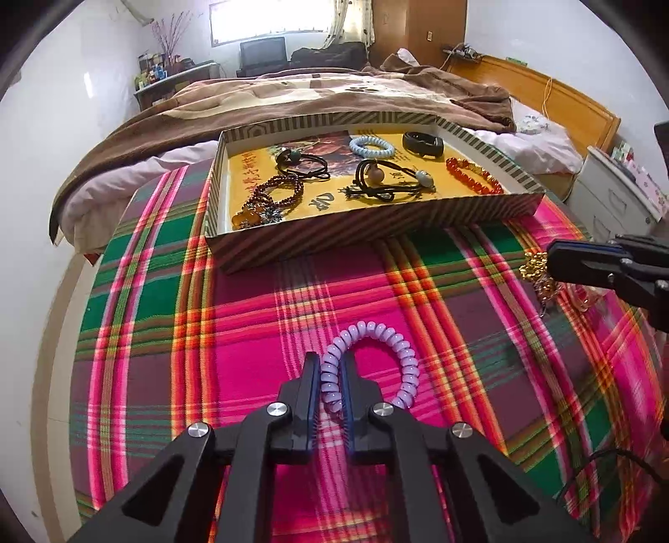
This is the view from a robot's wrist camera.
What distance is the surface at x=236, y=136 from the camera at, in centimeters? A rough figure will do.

Its depth is about 27 cm.

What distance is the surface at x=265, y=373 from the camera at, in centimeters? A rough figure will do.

Its depth is about 13 cm.

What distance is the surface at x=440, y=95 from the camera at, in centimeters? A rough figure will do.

Its depth is about 91 cm.

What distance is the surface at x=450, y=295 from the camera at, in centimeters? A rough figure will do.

Its depth is about 16 cm.

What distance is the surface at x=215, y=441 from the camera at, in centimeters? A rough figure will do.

Its depth is about 7 cm.

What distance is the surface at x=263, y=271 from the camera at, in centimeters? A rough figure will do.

Its depth is about 17 cm.

